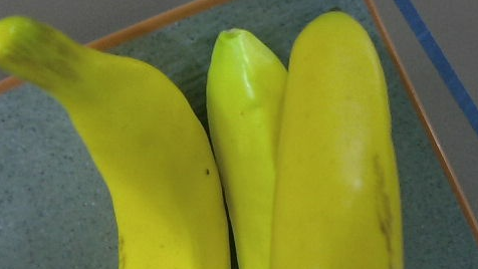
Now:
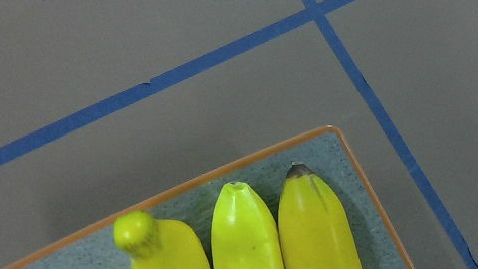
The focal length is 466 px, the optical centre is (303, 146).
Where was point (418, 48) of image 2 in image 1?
out of view
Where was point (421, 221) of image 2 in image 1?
[433, 96]
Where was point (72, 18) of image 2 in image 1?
out of view
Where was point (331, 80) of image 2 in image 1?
out of view
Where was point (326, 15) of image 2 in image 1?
out of view
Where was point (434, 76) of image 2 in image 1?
out of view
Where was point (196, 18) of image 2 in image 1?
out of view
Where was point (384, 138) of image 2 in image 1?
out of view
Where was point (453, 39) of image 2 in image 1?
out of view
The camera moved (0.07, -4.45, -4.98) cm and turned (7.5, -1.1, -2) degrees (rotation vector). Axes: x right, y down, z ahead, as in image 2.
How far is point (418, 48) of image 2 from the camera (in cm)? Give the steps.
Match in image 1: out of view, so can't triangulate
Estimated depth: about 36.9 cm
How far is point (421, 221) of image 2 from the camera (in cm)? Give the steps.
Match in image 1: (433, 96)
Lens distortion: small
Corrected for the turn = (433, 96) rotated by (-7.5, 1.1, 2) degrees = (443, 162)
Shift in y = 162 - 221 = -59 px
Pixels from centre = 162 - 146 = 16 px
Depth = (focal length * move down - pixels from centre * move ahead) / shift = (466 * (-4.45) - 16 * (-4.98)) / (-59) = (-2073.7 - (-79.68)) / (-59) = -1994.02 / (-59) = 33.8 cm
